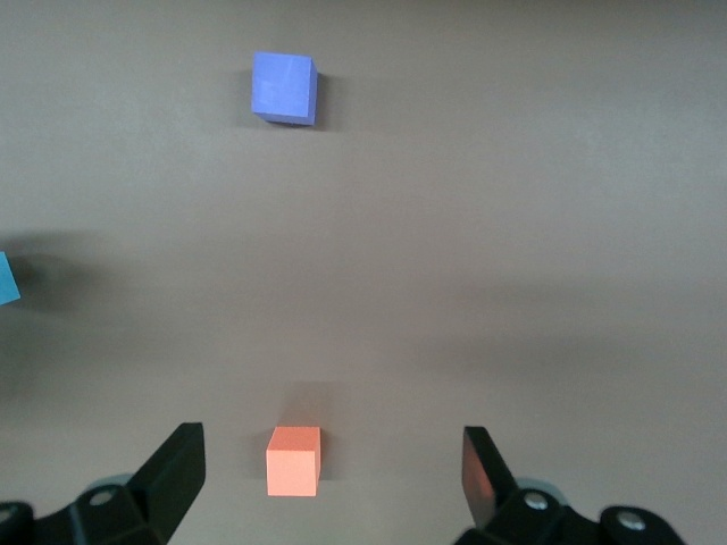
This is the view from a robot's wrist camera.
Euclidean the spot at pixel 33,226–the spot at pixel 274,27 (centimeters)	38.5
range to the spot at pixel 567,486 (centimeters)	61.3
Euclidean the spot at pixel 567,486–the spot at pixel 487,234 (centimeters)	37.8
measured distance the spot at pixel 261,168 to the spot at pixel 342,315 (centimeters)	20.8
